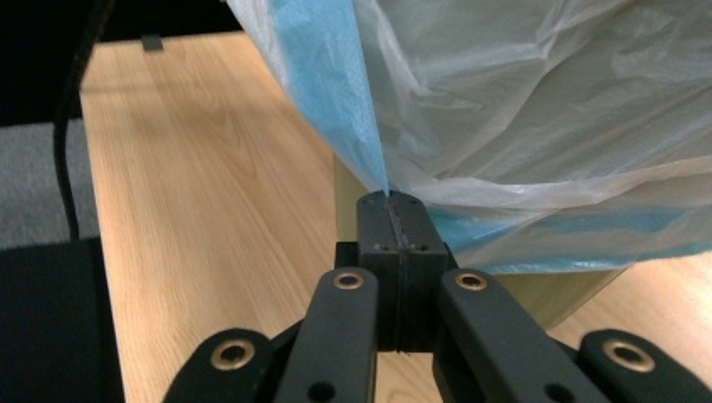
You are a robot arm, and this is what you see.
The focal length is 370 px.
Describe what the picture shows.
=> A black gripper is pinching the edge of a translucent plastic sheet with blue stripes above a light wood-grain table.
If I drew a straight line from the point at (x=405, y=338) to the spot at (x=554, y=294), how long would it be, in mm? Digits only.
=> 123
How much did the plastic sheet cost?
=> Can't tell from the photo.
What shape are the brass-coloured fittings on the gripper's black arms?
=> They are round, like rings.
